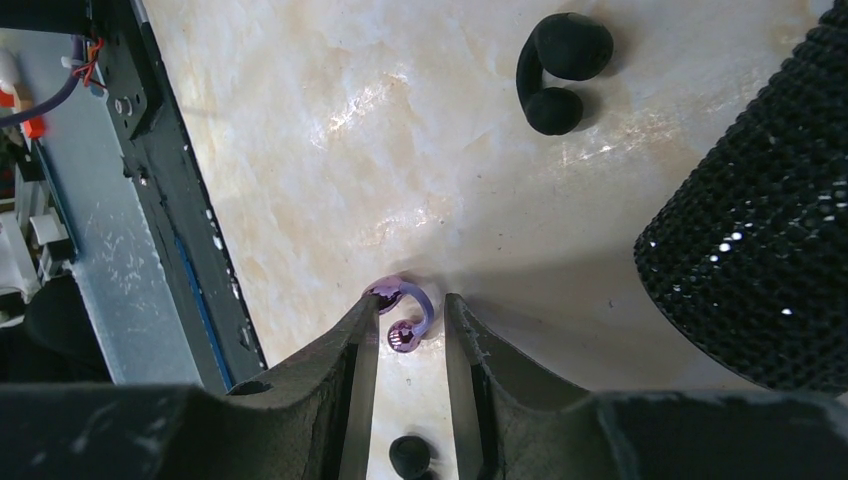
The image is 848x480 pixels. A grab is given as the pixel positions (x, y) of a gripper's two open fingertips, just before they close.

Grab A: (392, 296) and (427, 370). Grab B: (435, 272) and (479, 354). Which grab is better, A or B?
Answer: A

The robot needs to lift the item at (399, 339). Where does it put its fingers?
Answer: [[376, 273], [448, 394]]

